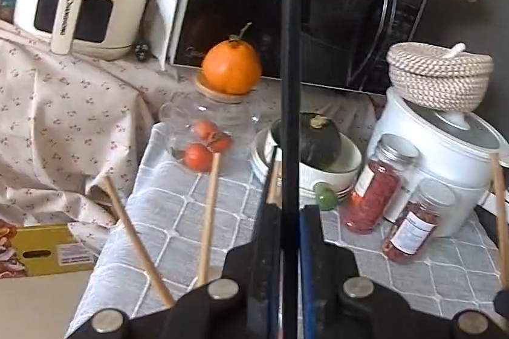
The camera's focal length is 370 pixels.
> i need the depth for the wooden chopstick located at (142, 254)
About 19.5 cm.
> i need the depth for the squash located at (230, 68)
About 48.1 cm.
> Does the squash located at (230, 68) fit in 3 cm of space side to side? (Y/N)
N.
